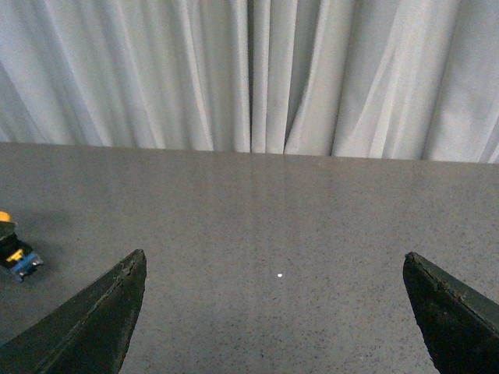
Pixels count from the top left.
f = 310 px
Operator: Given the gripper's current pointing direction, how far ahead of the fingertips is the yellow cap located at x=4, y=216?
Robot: Around 9.2 in
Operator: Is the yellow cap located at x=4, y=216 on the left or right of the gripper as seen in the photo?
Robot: Left
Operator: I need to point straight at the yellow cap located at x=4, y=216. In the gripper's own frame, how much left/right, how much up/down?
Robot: Left 12.2 in; down 5.8 in
